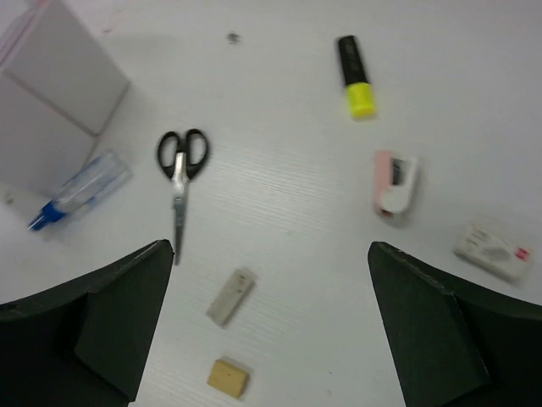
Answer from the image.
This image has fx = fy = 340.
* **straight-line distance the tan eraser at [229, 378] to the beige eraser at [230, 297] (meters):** 0.07
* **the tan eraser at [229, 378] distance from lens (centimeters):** 30
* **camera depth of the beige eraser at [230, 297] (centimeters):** 33
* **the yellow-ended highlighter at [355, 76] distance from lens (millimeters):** 368
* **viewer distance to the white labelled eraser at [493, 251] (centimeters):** 29
